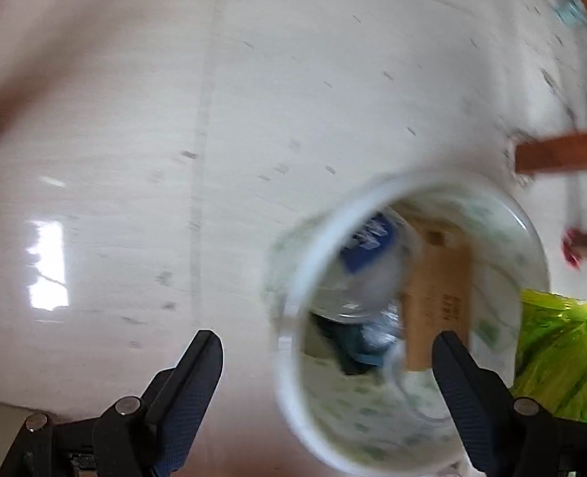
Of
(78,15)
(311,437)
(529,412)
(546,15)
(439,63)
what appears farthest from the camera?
(546,15)

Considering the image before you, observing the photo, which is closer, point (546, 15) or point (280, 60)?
point (280, 60)

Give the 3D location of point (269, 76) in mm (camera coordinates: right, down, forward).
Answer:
(-24, -148, 294)

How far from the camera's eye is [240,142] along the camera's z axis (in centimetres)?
29.2

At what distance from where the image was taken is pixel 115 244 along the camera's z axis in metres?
0.27

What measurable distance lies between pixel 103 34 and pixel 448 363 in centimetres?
36.4

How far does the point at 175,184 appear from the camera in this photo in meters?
0.28

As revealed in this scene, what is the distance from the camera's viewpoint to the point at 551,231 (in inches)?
15.43

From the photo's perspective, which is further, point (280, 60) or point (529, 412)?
point (280, 60)

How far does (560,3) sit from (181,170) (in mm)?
770

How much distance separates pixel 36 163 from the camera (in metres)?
0.24

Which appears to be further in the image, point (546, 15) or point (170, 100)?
point (546, 15)

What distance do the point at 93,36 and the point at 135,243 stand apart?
206mm

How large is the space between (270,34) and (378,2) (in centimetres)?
13.9

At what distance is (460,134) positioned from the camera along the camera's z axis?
0.35m

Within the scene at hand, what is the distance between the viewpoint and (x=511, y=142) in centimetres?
36.9

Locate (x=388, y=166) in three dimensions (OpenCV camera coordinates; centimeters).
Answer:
(9.1, -7.1, 32.5)

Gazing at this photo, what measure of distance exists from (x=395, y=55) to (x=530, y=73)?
255 millimetres

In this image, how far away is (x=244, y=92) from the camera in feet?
0.95

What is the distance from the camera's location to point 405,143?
0.33 m

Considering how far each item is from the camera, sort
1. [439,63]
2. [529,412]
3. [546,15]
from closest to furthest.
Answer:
[529,412], [439,63], [546,15]

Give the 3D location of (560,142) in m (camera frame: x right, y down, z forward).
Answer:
(0.311, -0.118, 0.310)

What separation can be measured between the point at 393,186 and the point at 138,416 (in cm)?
13.3
